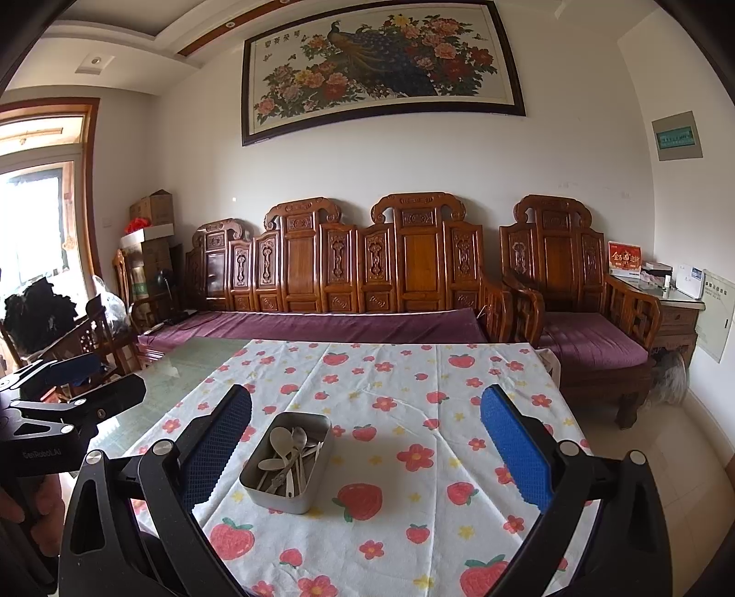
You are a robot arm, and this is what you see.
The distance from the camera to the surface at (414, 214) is 57.9 in.
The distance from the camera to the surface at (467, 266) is 56.6 in.
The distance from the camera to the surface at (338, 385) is 28.6 in.
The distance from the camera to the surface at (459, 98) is 47.6 in.
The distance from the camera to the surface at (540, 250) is 51.9 in.
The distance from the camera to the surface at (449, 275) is 57.5 in.
